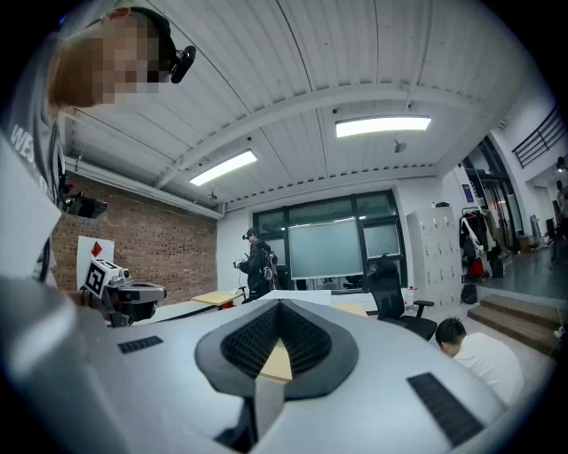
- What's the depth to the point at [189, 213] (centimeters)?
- Depth: 301.7 centimeters.
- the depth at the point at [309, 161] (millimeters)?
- The point at [309, 161] sits about 2290 millimeters away.
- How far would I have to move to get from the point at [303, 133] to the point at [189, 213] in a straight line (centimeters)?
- approx 309.5 centimeters
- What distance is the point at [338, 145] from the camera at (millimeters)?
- I'd say 1879 millimeters.
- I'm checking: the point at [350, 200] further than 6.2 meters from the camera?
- no
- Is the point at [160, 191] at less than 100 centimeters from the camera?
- no
